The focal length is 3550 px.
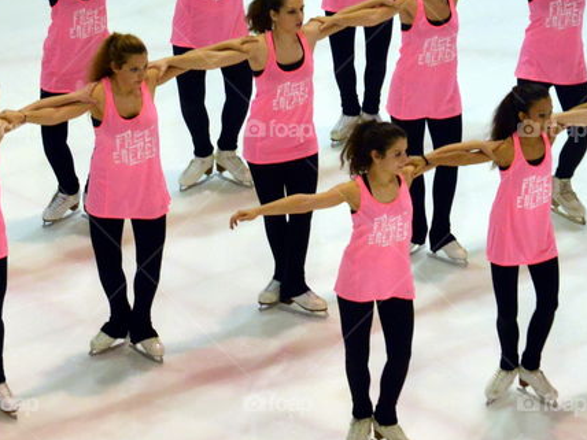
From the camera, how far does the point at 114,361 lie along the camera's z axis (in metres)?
16.2

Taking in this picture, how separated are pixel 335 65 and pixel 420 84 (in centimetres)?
324

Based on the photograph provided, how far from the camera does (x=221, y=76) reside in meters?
21.4

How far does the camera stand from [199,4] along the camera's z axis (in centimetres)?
1910

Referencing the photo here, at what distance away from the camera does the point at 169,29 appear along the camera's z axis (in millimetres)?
23302

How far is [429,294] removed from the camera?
1731 cm

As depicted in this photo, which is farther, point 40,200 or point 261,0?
point 40,200

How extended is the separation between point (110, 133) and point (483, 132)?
17.9 ft

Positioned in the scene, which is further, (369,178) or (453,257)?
(453,257)

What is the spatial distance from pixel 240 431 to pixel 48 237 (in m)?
3.78

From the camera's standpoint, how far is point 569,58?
18.4 meters

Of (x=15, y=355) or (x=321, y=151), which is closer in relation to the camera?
(x=15, y=355)

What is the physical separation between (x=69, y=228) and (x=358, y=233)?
4.90 meters

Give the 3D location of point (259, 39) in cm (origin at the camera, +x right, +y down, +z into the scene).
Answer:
(-15, -83, 1624)

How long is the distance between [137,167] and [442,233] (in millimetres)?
2818

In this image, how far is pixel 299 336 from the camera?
16576 mm

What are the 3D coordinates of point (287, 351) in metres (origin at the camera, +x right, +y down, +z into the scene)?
(-0.03, 0.60, 16.31)

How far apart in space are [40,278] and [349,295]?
3.83 m

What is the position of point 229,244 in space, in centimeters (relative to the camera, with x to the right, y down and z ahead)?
(-33, 13, 1833)

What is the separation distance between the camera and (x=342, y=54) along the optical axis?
67.7 feet

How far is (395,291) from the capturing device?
46.3 ft
